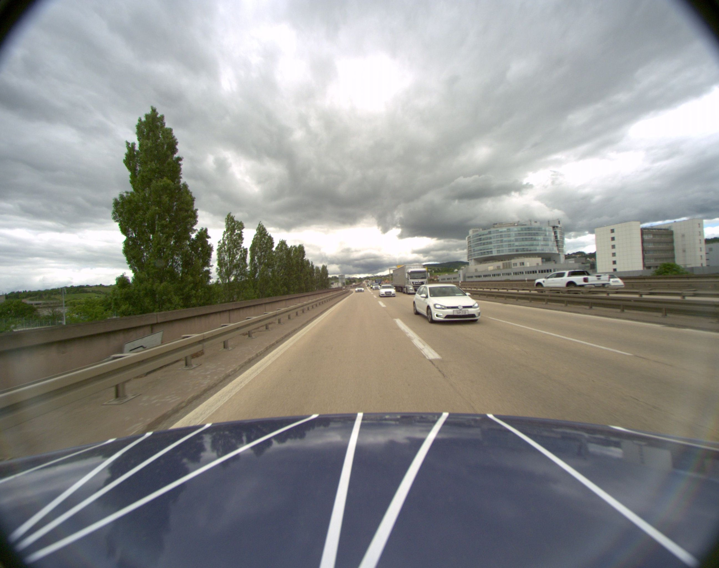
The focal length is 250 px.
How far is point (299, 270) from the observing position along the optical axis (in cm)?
6052

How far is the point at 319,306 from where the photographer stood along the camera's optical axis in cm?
1948

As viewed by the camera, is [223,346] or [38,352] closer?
[38,352]

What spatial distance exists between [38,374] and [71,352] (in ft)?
1.44

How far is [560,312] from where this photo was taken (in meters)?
11.6

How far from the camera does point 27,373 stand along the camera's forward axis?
325 cm

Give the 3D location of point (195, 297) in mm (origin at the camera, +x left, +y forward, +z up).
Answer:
(12806, 19619, -837)

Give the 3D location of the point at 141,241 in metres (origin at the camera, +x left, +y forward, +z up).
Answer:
(16.87, 19.42, 3.51)

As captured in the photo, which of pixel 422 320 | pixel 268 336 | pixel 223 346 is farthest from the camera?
pixel 422 320

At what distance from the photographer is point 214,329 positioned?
729 centimetres

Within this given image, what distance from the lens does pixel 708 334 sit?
6641 millimetres

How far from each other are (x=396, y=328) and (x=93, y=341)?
7539mm

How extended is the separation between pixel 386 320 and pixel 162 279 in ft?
59.6

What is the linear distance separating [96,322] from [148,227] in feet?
247

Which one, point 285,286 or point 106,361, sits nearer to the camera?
point 106,361

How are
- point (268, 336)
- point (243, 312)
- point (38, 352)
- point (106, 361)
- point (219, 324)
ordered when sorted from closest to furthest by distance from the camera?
point (38, 352) → point (106, 361) → point (219, 324) → point (268, 336) → point (243, 312)

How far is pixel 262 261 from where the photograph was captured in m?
40.0

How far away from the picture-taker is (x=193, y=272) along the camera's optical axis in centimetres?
1986

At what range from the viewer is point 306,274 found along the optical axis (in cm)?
6970

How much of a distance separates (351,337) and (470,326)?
169 inches

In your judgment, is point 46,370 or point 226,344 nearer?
point 46,370

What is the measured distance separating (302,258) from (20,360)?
6799 centimetres

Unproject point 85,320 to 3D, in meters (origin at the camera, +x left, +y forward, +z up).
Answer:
(72.01, 66.06, -8.81)
